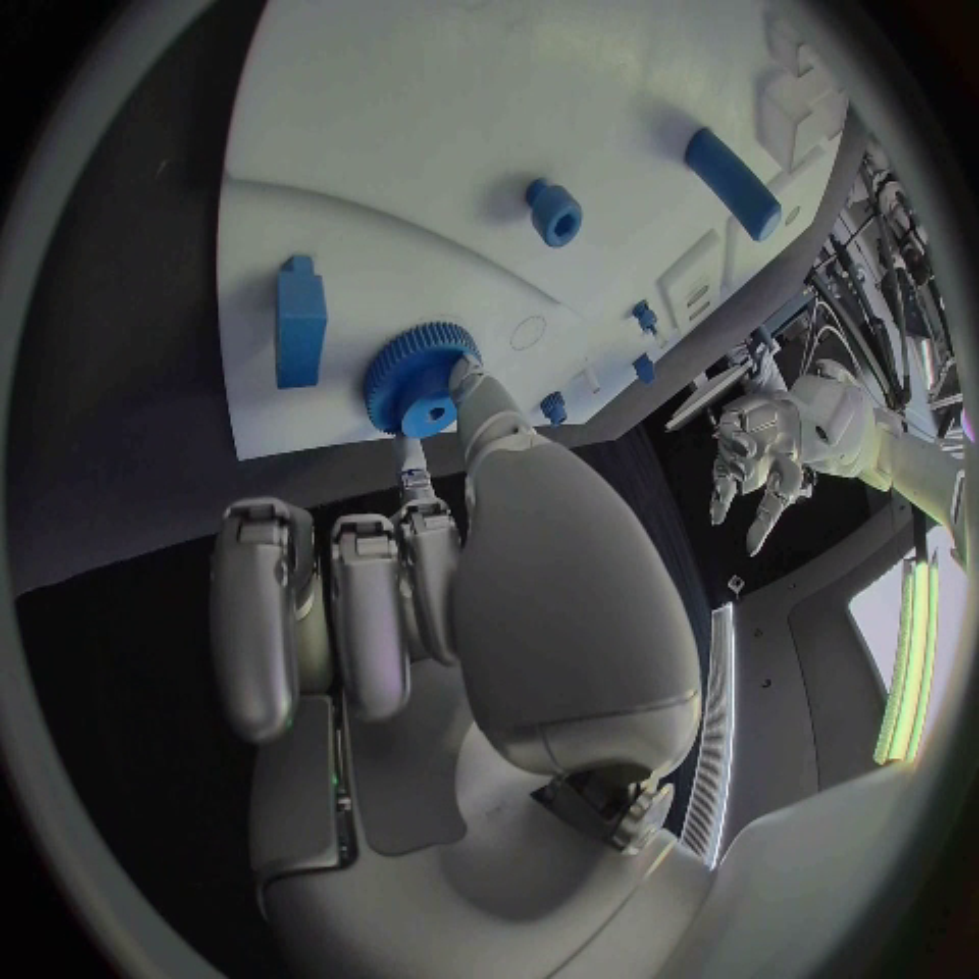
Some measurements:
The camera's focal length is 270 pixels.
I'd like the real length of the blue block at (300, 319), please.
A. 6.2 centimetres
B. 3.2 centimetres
B

